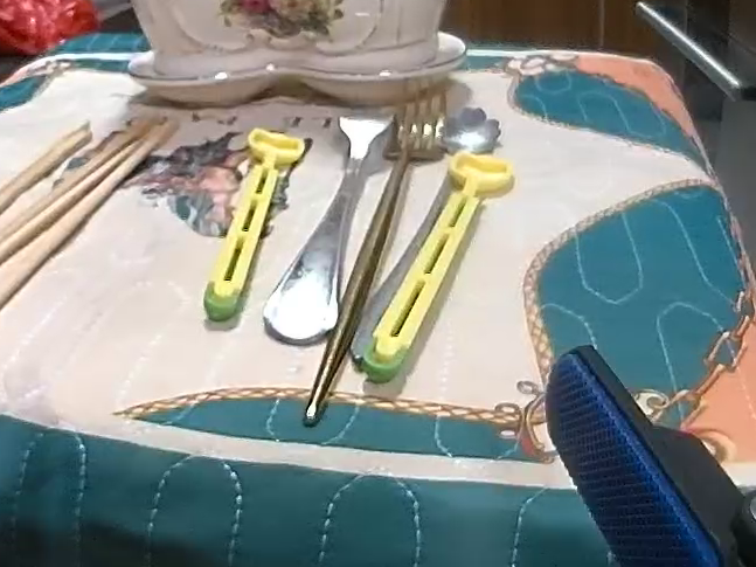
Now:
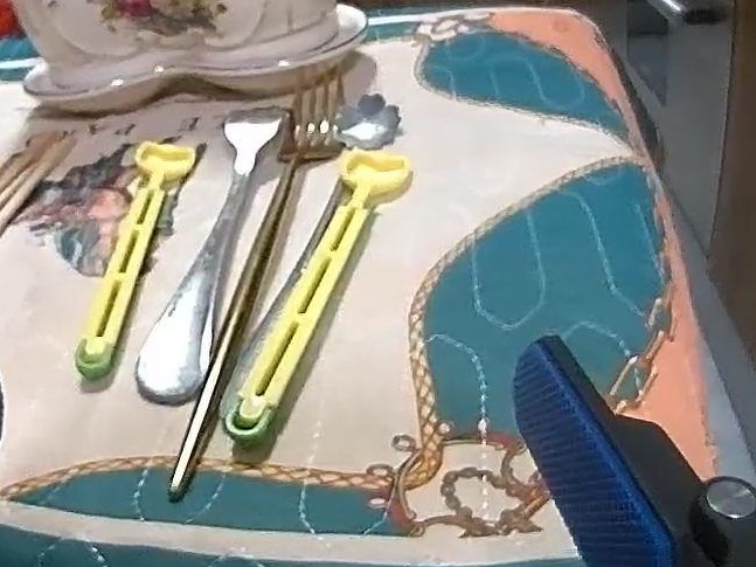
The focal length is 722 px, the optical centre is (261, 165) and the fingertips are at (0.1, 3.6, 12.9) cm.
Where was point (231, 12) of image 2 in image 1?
[346, 19]
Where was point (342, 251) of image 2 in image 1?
[458, 229]
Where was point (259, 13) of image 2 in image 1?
[373, 24]
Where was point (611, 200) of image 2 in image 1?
[696, 212]
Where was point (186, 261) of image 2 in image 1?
[306, 228]
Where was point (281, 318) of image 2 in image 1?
[406, 278]
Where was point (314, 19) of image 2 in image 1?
[421, 37]
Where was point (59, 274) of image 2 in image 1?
[175, 230]
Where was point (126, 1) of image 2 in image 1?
out of view
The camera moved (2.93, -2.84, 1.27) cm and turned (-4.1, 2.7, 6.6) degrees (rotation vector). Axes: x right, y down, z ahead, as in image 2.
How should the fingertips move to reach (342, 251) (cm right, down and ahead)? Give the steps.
Same point in image 1: (458, 229)
Lens distortion: small
With the camera's turn undone = (458, 229) rotated by (4.1, -2.7, -6.6) degrees = (424, 156)
Disparity in y = 156 − 251 = -95 px
Pixels from centre = 156 − 165 = -9 px
Depth = (focal length × move down − pixels from centre × move ahead) / disparity = (722 × (-2.84) − (-9) × 1.27) / (-95) = (-2050.48 − (-11.43)) / (-95) = -2039.05 / (-95) = 21.5 cm
Right of the camera = (x − centre x) × depth / focal length = (342 − 261) × 21.5 / 722 = 2.4 cm
Down from the camera = (y − centre y) × depth / focal length = (251 − 165) × 21.5 / 722 = 2.6 cm
From the fingertips = (right, down, depth) − fingertips = (2.4, 2.6, 21.5) − (0.1, 3.6, 12.9) = (2.3, -1.0, 8.6) cm
Is that point where the fingertips would close? no
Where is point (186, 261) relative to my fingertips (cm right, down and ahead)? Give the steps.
Same point in image 1: (306, 228)
Lens distortion: small
With the camera's turn undone = (306, 228) rotated by (4.1, -2.7, -6.6) degrees = (276, 173)
Disparity in x = 276 − 186 = 90 px
Pixels from centre = 276 − 261 = 15 px
Depth = (focal length × move right − pixels from centre × move ahead) / disparity = (722 × 2.93 − 15 × 1.27) / 90 = (2115.46 − 19.05) / 90 = 2096.41 / 90 = 23.3 cm
Right of the camera = (x − centre x) × depth / focal length = (186 − 261) × 23.3 / 722 = -2.4 cm
Down from the camera = (y − centre y) × depth / focal length = (261 − 165) × 23.3 / 722 = 3.1 cm
From the fingertips = (right, down, depth) − fingertips = (-2.4, 3.1, 23.3) − (0.1, 3.6, 12.9) = (-2.5, -0.5, 10.4) cm
Is that point where the fingertips would close? no
